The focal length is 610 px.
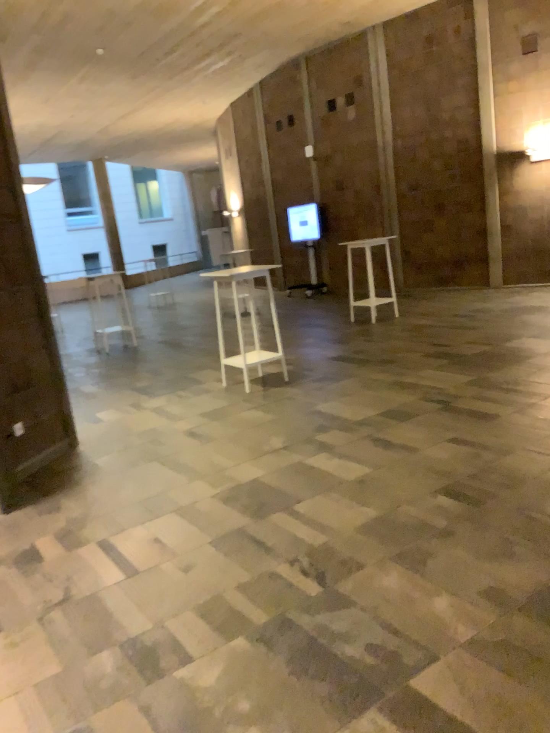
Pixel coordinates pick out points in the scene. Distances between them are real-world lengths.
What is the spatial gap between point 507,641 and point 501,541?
67cm

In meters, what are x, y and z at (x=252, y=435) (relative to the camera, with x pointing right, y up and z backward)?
(-0.17, -0.59, -4.71)

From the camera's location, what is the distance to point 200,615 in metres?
2.52

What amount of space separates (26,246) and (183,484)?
7.56ft

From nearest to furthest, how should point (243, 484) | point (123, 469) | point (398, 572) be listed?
point (398, 572)
point (243, 484)
point (123, 469)

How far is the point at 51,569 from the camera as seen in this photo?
307 centimetres

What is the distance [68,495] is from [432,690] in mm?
2739

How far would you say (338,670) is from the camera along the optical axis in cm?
211

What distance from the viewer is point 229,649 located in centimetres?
229

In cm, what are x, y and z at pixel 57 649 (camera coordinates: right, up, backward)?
(-86, -116, -242)

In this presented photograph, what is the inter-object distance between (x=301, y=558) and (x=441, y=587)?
2.17 ft

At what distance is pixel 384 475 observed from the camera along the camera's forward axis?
364 centimetres

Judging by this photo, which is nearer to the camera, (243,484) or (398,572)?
(398,572)

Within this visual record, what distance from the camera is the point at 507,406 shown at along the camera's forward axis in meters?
4.47

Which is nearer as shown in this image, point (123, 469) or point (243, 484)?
point (243, 484)

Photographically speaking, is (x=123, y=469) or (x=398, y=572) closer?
(x=398, y=572)

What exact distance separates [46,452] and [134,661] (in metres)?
2.52

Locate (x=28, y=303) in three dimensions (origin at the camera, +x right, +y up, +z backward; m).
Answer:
(-1.87, 0.42, -4.66)

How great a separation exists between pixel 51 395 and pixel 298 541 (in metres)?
2.63

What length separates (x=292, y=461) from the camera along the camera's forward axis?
4.08 m

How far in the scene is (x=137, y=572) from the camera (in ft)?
9.59

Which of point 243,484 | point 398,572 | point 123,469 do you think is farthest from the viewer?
point 123,469

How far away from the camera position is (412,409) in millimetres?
4734
